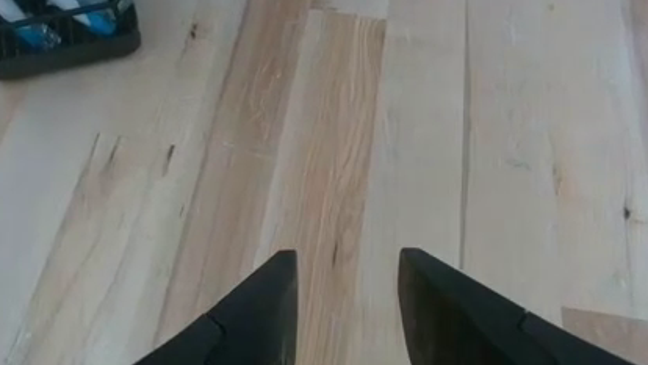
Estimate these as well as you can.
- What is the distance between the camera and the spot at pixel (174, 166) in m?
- The depth is 0.235 m.
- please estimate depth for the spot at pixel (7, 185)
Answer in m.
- 0.226 m or so.
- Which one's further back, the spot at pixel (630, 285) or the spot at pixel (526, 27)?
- The spot at pixel (526, 27), I'd say.
